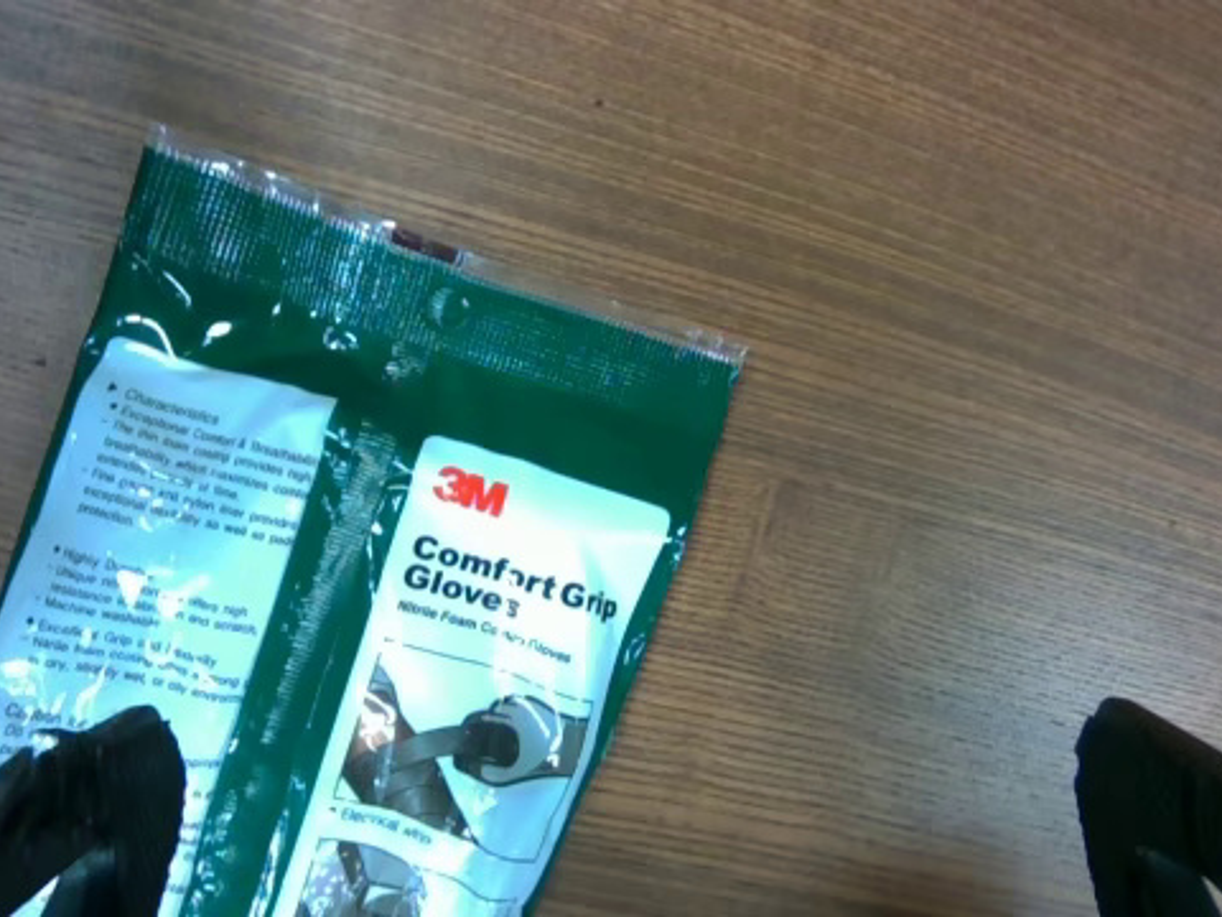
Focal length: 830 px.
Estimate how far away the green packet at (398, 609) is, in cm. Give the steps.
Physical size ≈ 14.1 cm
Opposite edges: (42, 477), (625, 693)
Size in the image = √((625 − 42)² + (693 − 477)²) = 622 px
Distance from the camera = focal length × physical size ÷ size in the image = 830 × 14.1 ÷ 622 = 18.8 cm
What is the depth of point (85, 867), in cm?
6.6
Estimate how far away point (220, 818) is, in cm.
8.6
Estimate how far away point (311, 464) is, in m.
0.191
